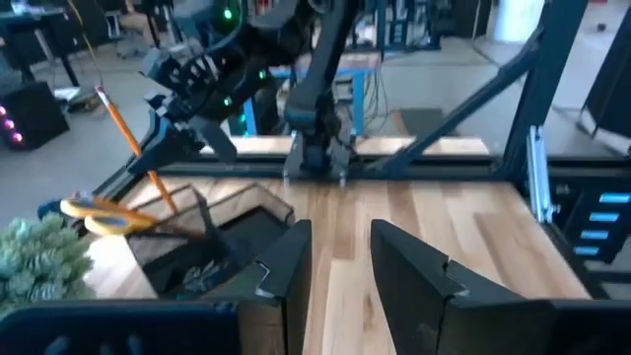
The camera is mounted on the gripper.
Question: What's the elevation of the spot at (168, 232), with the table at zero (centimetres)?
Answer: About 6.9 centimeters.

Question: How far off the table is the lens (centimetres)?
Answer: About 34.8 centimeters.

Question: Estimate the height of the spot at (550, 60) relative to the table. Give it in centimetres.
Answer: About 21.8 centimeters.

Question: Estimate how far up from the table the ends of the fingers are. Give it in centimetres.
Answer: About 27.1 centimeters.

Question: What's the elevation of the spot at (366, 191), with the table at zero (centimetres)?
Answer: About 0.0 centimeters.

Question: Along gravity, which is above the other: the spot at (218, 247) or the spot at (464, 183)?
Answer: The spot at (218, 247).

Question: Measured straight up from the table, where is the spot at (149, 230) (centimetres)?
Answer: About 9.0 centimeters.

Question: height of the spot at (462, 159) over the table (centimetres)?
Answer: About 2.2 centimeters.

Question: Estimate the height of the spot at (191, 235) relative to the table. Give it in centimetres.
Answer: About 4.6 centimeters.

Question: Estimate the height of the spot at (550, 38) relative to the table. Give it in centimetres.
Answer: About 25.0 centimeters.

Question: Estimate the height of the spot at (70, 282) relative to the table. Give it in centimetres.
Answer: About 8.3 centimeters.

